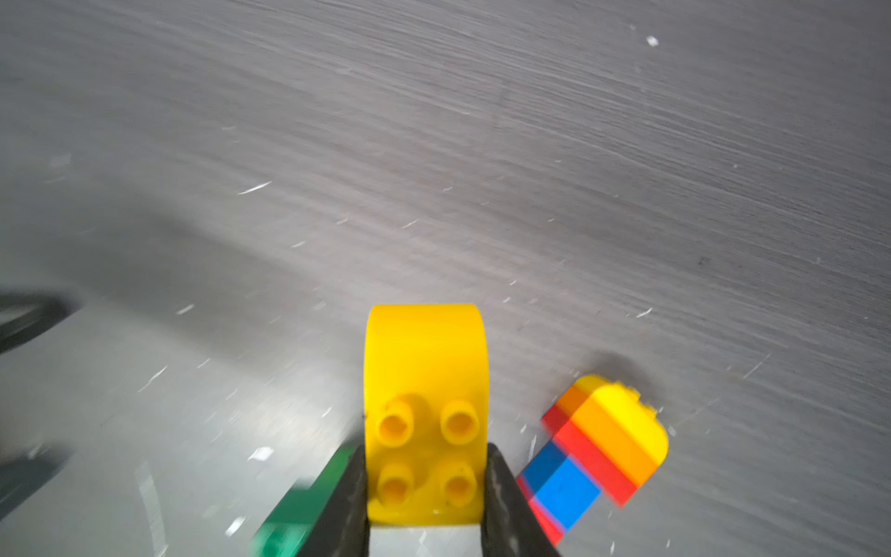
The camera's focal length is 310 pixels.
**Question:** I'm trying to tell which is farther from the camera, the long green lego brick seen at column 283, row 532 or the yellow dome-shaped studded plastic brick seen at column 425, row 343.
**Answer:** The long green lego brick

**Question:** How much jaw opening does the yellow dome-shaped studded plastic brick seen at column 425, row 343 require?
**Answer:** 31 mm

